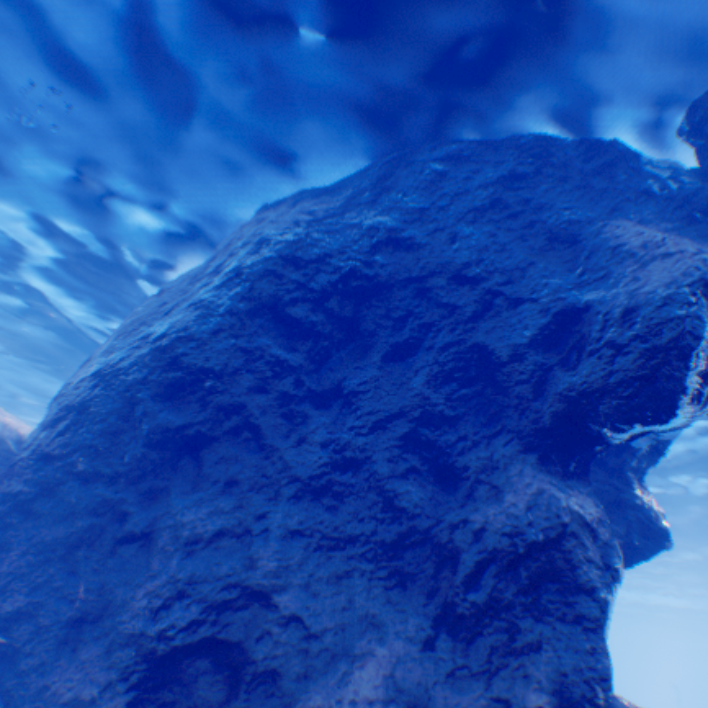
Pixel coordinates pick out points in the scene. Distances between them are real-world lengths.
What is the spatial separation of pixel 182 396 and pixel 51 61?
561 centimetres

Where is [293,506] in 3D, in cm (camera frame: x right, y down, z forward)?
(-78, 200, 676)

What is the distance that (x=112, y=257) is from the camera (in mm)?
12239

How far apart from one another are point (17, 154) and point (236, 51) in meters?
5.16

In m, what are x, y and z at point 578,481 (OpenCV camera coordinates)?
(2.86, 1.64, 6.61)

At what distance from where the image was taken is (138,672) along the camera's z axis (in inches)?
226

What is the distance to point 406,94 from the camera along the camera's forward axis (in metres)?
7.88

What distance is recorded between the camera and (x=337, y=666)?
5554 millimetres

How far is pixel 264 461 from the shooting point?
708 centimetres

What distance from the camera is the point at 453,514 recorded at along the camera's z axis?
6358 millimetres

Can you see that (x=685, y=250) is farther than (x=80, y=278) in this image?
No

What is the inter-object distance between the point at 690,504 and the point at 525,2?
834 inches

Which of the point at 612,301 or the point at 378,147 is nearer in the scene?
the point at 612,301

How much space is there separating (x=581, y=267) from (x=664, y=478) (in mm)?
15564

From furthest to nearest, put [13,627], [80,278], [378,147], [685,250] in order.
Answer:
[80,278], [378,147], [13,627], [685,250]

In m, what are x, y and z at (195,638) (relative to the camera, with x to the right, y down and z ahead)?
(-1.77, 3.19, 5.74)

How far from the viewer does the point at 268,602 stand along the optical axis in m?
6.03

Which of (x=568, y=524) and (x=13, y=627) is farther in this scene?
(x=13, y=627)

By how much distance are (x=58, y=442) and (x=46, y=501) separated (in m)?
0.82

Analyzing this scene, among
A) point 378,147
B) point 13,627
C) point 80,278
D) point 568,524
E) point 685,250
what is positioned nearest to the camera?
point 568,524

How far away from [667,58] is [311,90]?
4.87m

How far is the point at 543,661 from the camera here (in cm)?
503

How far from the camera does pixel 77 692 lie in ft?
19.5
